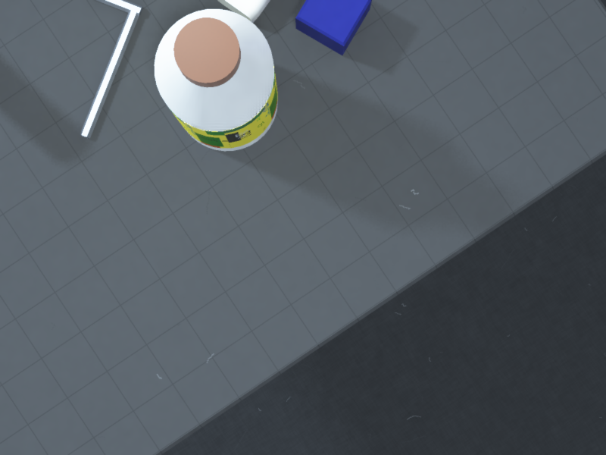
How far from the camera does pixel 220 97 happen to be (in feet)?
1.975

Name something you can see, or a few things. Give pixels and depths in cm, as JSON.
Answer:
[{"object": "bottle", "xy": [218, 79], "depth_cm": 57.6}]

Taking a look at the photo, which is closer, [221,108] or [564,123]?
[221,108]

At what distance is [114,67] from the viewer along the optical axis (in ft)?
2.384

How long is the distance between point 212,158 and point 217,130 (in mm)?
97

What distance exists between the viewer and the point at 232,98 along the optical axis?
60.6 cm

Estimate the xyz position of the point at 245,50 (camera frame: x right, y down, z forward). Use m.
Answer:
(-0.027, -0.084, 0.601)

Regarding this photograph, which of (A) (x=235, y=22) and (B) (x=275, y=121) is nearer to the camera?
(A) (x=235, y=22)

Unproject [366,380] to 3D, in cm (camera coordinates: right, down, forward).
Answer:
(7.2, 17.3, 144.4)

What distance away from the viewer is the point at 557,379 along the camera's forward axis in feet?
4.737

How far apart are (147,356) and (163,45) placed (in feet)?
0.638

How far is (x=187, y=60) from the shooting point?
1.891 ft

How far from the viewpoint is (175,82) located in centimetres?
60.5

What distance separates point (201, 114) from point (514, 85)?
0.209m

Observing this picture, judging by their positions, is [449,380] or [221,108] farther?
[449,380]

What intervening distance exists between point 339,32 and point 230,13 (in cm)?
9.7

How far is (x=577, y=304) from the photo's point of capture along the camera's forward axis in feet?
4.750

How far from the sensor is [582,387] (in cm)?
144.3
